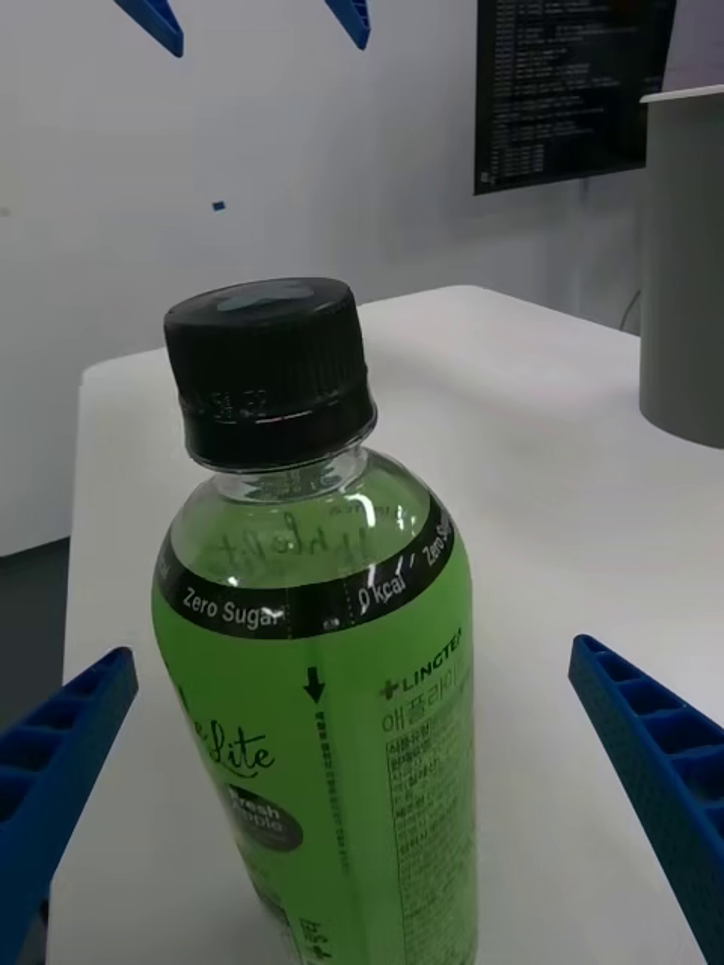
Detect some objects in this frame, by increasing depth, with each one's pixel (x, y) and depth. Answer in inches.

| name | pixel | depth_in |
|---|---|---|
| green plastic bottle | [311, 597] | 3.6 |
| black monitor | [561, 85] | 55.0 |

